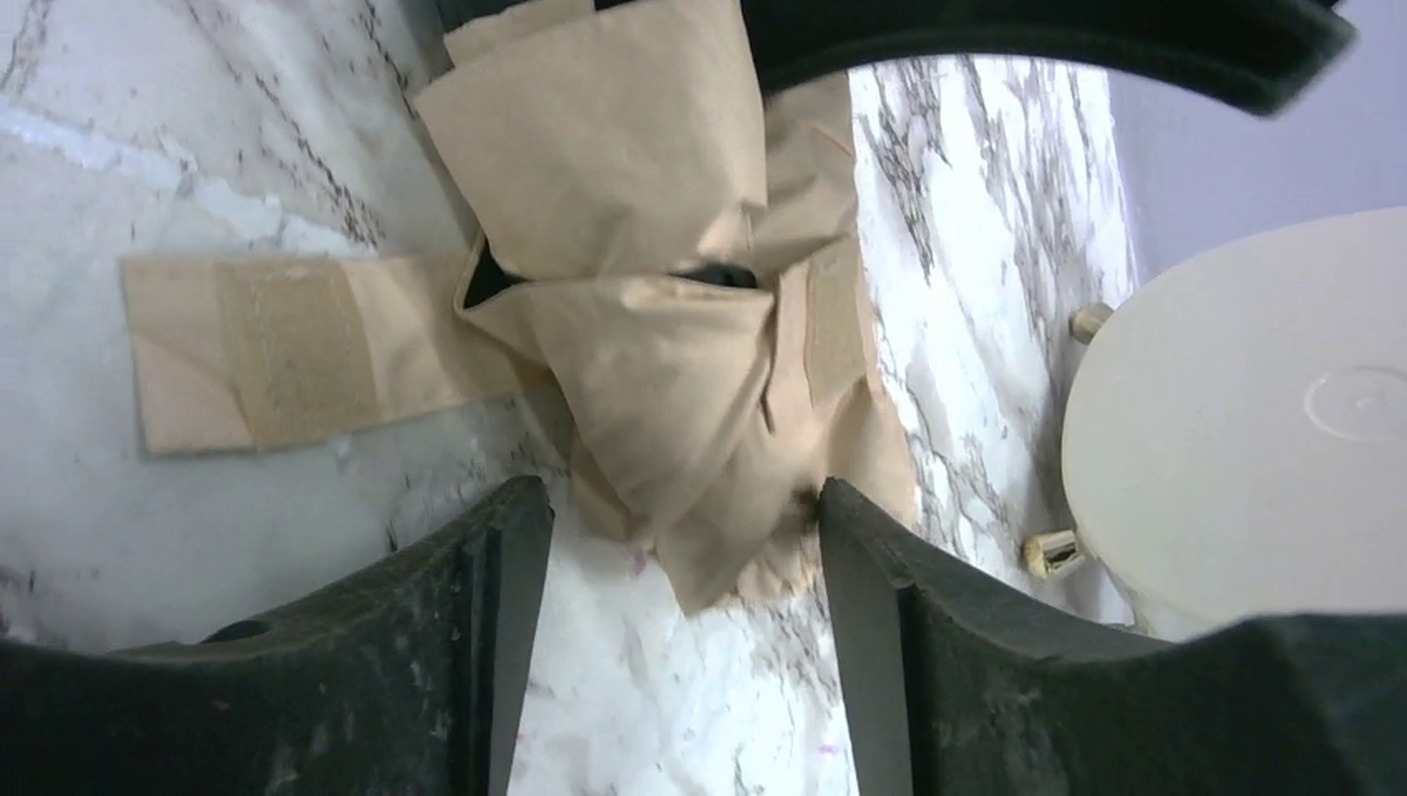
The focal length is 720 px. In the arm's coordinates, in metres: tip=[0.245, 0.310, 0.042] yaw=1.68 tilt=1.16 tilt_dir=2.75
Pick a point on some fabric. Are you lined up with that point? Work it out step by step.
Fabric: pixel (637, 174)
Going straight down, the gripper lands at: (682, 493)
Gap right in the picture: about -0.037 m
Gap up in the picture: about 0.049 m
Picture right, in the arm's axes = (cos(yaw), sin(yaw)) = (cos(1.68), sin(1.68)) = (-0.109, 0.994)
Picture up, in the arm's axes = (-sin(yaw), cos(yaw)) = (-0.994, -0.109)
Move = gap right * picture right + gap up * picture up = -0.037 * (-0.109, 0.994) + 0.049 * (-0.994, -0.109) = (-0.045, -0.042) m
Target = tip + move = (0.245, 0.310) + (-0.045, -0.042) = (0.200, 0.268) m
Length of the move = sqrt((-0.045)^2 + (-0.042)^2) = 0.062 m
Lined up (within 0.02 m)? 0.062 >= 0.02, so no
